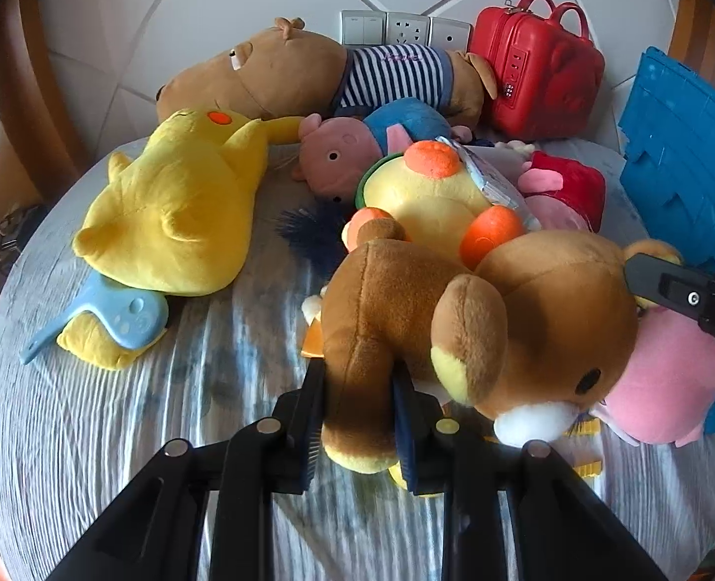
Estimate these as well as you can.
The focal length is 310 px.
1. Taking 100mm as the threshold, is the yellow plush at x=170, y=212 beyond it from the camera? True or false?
True.
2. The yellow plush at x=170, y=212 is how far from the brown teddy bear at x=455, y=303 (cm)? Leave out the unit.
17.9
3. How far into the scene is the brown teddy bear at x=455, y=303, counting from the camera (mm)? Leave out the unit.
98
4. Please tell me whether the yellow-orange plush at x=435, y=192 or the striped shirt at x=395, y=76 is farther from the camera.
striped shirt
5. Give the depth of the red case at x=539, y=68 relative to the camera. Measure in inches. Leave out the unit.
11.5
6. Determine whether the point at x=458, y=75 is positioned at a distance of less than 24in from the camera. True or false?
True.
